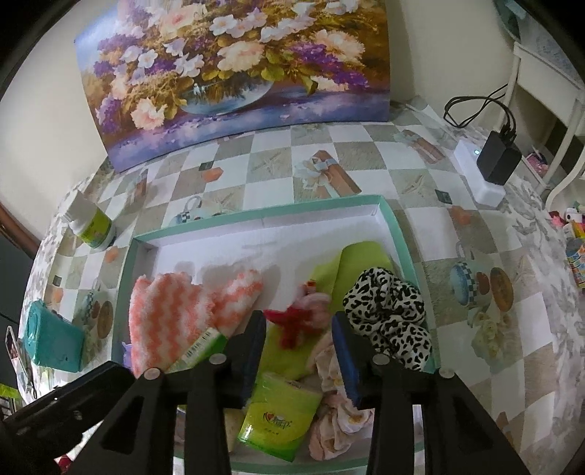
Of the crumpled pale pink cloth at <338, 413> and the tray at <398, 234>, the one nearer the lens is the crumpled pale pink cloth.
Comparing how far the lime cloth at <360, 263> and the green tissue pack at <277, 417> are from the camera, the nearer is the green tissue pack.
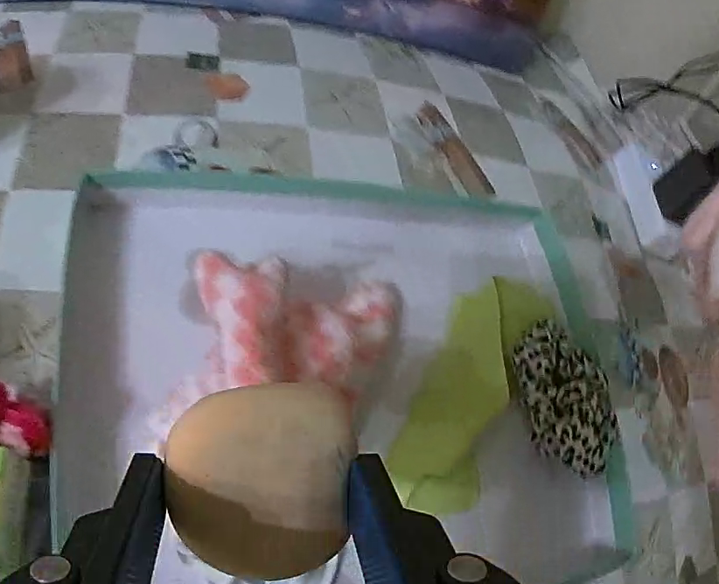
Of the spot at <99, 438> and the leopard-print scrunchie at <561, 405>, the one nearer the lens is the spot at <99, 438>.
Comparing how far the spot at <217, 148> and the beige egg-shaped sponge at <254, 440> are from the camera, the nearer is the beige egg-shaped sponge at <254, 440>.
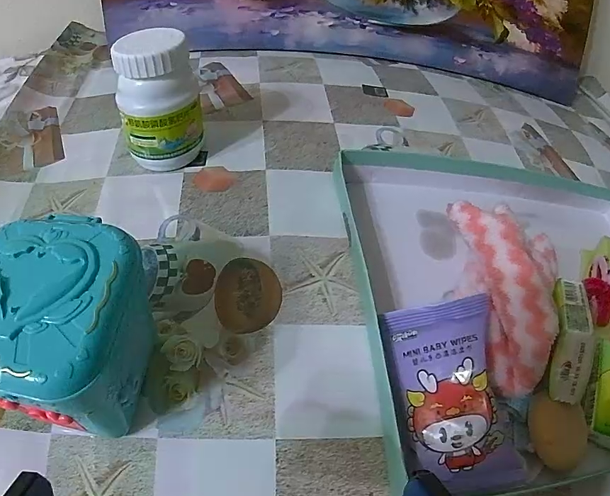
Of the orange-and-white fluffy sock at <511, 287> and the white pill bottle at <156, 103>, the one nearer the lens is the orange-and-white fluffy sock.
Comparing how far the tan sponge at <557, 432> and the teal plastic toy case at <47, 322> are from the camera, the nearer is the teal plastic toy case.
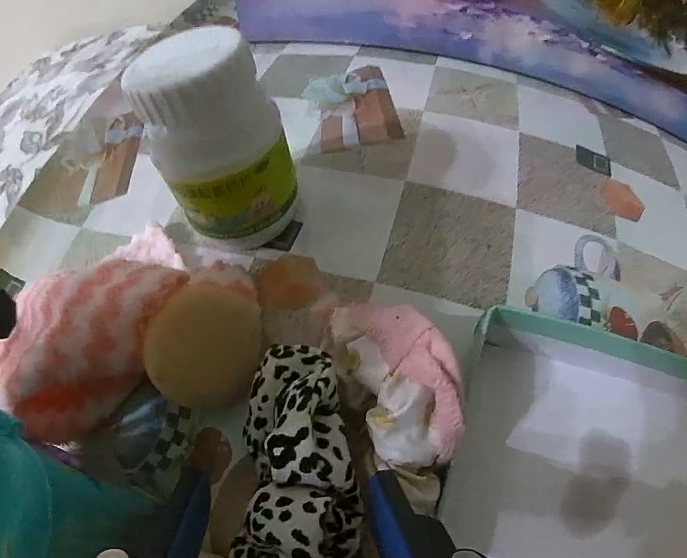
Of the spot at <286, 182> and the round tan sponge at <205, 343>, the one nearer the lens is the round tan sponge at <205, 343>.
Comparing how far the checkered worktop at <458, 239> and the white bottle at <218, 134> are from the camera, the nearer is the white bottle.
